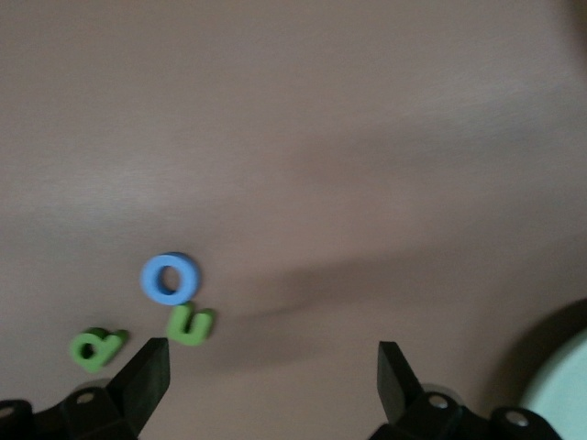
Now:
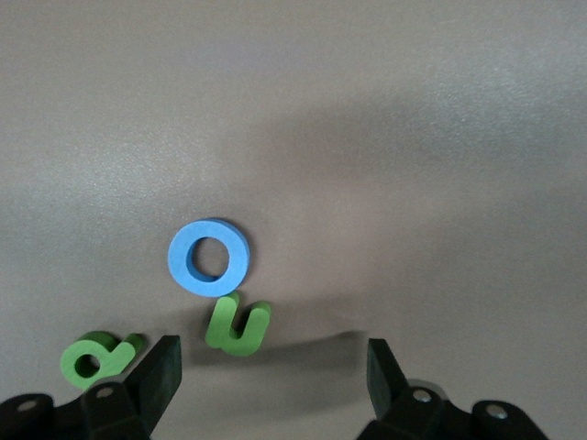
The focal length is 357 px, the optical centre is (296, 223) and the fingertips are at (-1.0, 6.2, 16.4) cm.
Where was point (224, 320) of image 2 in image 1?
[178, 320]
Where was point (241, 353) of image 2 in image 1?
[190, 343]
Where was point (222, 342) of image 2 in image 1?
[177, 335]
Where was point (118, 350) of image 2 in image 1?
[109, 340]
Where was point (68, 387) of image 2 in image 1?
[73, 366]
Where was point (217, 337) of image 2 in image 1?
[173, 332]
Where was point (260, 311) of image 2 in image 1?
[202, 315]
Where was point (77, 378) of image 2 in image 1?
[80, 359]
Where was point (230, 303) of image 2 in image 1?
[182, 310]
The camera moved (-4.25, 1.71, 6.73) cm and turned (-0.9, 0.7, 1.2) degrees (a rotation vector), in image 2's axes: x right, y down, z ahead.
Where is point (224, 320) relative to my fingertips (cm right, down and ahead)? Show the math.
In image 1: (178, 320)
Lens distortion: small
Corrected for the turn = (178, 320) rotated by (0.9, -0.7, -1.2) degrees = (176, 317)
Parallax in x = 176 - 224 = -48 px
Pixels from centre = 176 - 296 = -120 px
Depth = (focal length * move right - pixels from centre * move ahead) / parallax = (357 * (-4.25) - (-120) * 6.73) / (-48) = (-1517.25 - (-807.6)) / (-48) = -709.65 / (-48) = 14.8 cm
Right of the camera = (x - centre x) * depth / focal length = (224 - 296) * 14.8 / 357 = -3.0 cm
Down from the camera = (y - centre y) * depth / focal length = (320 - 223) * 14.8 / 357 = 4.0 cm
Offset = (right, down, depth) - fingertips = (-3.0, 4.0, 14.8) - (-1.0, 6.2, 16.4) = (-2.0, -2.2, -1.6) cm
Would the fingertips close on that exact spot? no
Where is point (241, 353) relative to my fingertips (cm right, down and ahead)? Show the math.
In image 1: (190, 343)
Lens distortion: small
Corrected for the turn = (190, 343) rotated by (0.9, -0.7, -1.2) degrees = (188, 339)
Parallax in x = 188 - 241 = -53 px
Pixels from centre = 188 - 296 = -108 px
Depth = (focal length * move right - pixels from centre * move ahead) / parallax = (357 * (-4.25) - (-108) * 6.73) / (-53) = (-1517.25 - (-726.84)) / (-53) = -790.41 / (-53) = 14.9 cm
Right of the camera = (x - centre x) * depth / focal length = (241 - 296) * 14.9 / 357 = -2.3 cm
Down from the camera = (y - centre y) * depth / focal length = (353 - 223) * 14.9 / 357 = 5.4 cm
Offset = (right, down, depth) - fingertips = (-2.3, 5.4, 14.9) - (-1.0, 6.2, 16.4) = (-1.3, -0.8, -1.5) cm
Would the fingertips close on that exact spot? yes
